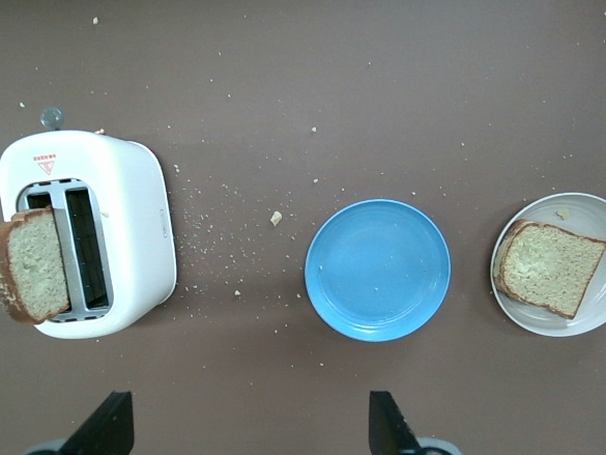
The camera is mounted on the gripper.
**Taking max over x of the image's centre point and the toaster seen at (101, 181), which would be picked, the centre or the object?**
The centre.

**With a gradient filter shading the upper part of the frame, which of the slice seen at (27, 269) or the toaster seen at (101, 181) receives heavier shading?**
The toaster.

